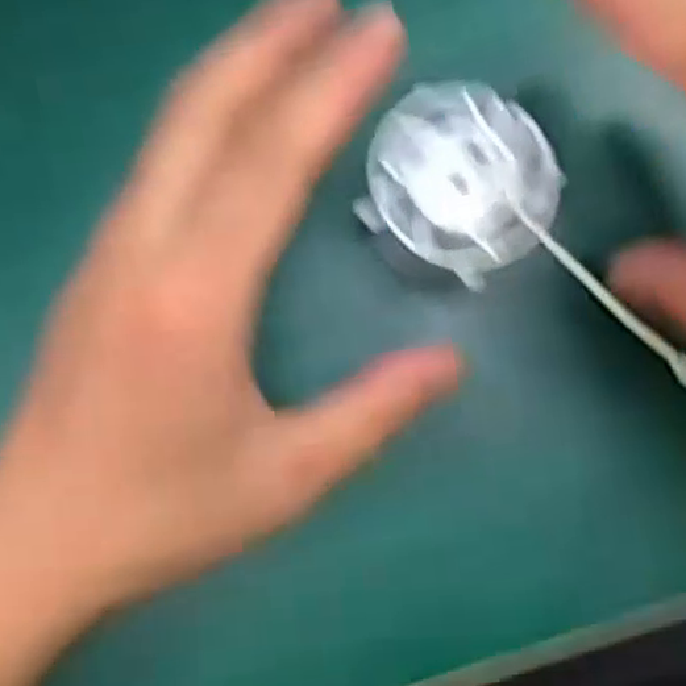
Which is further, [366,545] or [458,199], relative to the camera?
[366,545]

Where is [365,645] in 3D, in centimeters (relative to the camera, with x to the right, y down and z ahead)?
(0.7, 10.2, 29.4)

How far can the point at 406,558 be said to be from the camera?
30.4 cm

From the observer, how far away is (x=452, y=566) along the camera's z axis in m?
0.31

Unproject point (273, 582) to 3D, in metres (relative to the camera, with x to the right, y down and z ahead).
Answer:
(-0.023, 0.080, 0.286)

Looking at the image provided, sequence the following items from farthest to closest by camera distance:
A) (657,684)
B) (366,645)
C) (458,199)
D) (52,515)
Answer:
(657,684) → (366,645) → (458,199) → (52,515)

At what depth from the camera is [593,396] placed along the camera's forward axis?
316mm

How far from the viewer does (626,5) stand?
0.18 m

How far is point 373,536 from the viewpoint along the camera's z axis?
0.30 meters

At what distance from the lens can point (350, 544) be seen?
29.9 centimetres

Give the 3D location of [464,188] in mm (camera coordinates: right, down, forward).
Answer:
(34, -44, 264)

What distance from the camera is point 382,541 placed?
303 mm

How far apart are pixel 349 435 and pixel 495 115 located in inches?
3.93

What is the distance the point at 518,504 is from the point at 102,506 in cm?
15.3

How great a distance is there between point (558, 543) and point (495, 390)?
0.06 metres

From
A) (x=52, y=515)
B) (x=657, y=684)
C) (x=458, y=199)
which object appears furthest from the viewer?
(x=657, y=684)

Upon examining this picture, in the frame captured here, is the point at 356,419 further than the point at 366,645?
No

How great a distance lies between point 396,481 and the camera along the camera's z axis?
1.011 feet

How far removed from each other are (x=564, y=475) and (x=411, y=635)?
3.00 inches

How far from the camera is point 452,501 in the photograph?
311mm

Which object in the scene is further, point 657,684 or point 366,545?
point 657,684

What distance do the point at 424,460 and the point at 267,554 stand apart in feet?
0.21

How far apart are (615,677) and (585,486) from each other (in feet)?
0.47
